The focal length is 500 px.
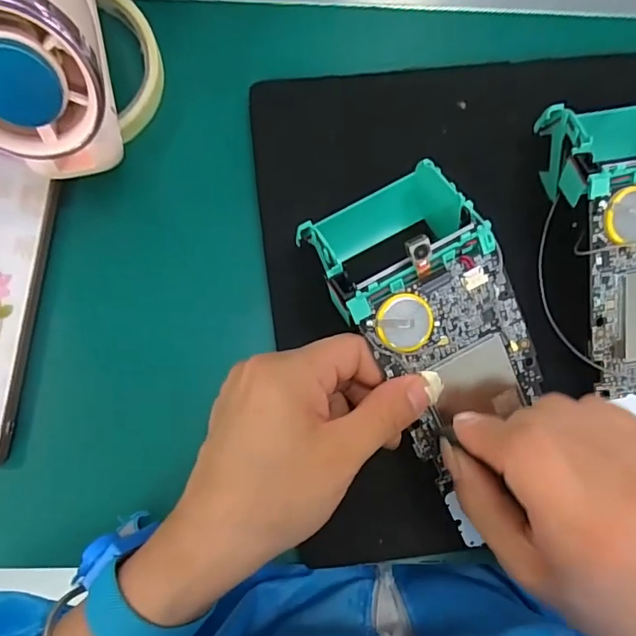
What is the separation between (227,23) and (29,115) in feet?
0.462

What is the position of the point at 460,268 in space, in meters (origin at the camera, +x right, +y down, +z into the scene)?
(0.060, -0.017, 0.215)

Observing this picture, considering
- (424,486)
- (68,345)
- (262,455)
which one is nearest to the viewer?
(262,455)

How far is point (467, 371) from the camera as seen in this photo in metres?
0.248

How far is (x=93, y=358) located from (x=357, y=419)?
16.1cm

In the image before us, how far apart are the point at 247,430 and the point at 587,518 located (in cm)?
11.8

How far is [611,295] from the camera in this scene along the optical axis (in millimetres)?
227

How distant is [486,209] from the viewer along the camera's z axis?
26.7 centimetres

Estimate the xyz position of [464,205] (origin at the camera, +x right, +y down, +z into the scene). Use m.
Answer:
(0.063, -0.045, 0.226)

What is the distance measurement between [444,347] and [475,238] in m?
0.046

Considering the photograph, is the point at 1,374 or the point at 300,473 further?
the point at 1,374

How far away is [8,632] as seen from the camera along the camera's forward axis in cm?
19.7

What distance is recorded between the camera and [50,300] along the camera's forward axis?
258mm

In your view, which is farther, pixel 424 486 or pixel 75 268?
pixel 75 268

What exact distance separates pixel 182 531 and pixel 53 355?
5.10 inches

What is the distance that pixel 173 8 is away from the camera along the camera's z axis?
0.299 metres

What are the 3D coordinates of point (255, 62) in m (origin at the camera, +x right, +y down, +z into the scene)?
(-0.035, -0.136, 0.311)

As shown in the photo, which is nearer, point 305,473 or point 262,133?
point 305,473

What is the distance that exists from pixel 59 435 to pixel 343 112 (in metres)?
0.220

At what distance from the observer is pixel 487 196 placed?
26.9cm

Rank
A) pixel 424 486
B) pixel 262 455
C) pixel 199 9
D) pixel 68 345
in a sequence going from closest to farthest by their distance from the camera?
pixel 262 455 < pixel 424 486 < pixel 68 345 < pixel 199 9

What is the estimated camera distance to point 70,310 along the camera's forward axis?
264 mm

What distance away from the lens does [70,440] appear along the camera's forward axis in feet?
0.840
